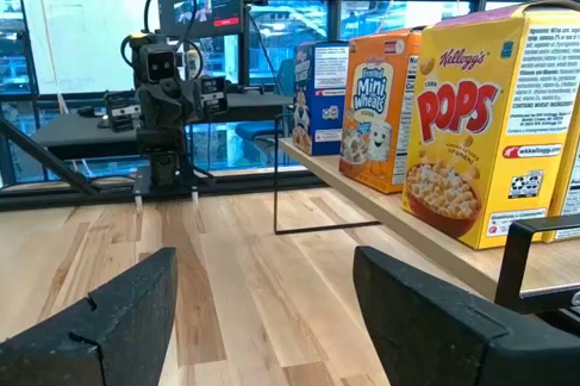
How far is the blue cereal box at (319, 56) from the end effector fingertips?

34.4cm

How far is the yellow box at (579, 197) from the end effector fingertips?

19.0cm

